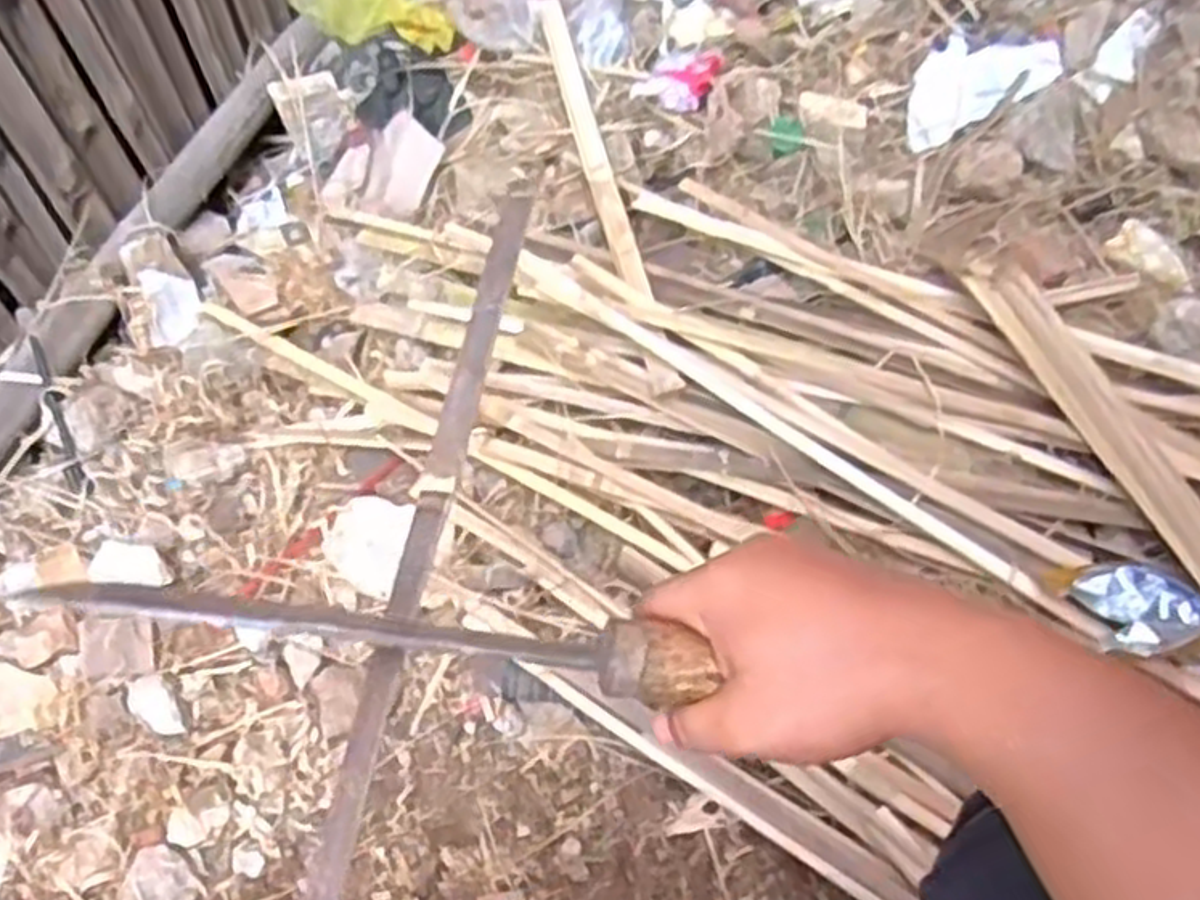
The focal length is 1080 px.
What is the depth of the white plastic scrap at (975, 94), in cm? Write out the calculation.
Opposite edges: (906, 129), (1057, 43)
Real span: about 17.6 cm
Span in pixels = sqrt((1057 - 906)^2 + (129 - 43)^2) = 174 px
Depth = focal length * real span / span in pixels = 1080 * 17.6 / 174 = 109.2 cm
